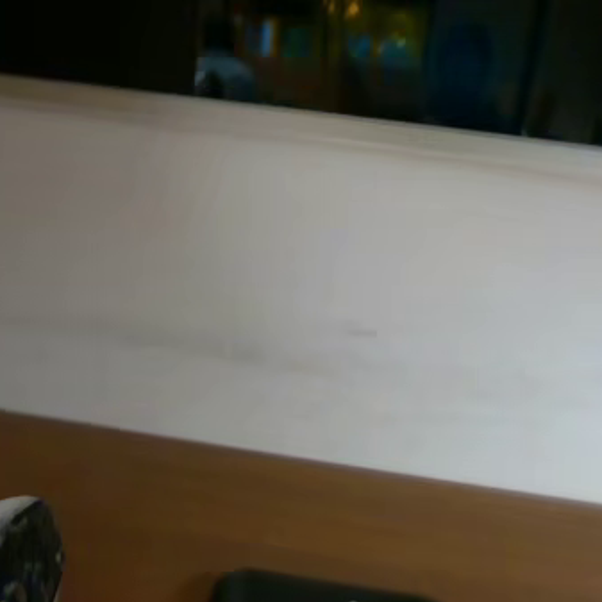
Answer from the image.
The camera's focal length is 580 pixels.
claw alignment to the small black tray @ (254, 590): left: 7.6 cm; down: 32.4 cm
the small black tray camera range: 46.3 cm
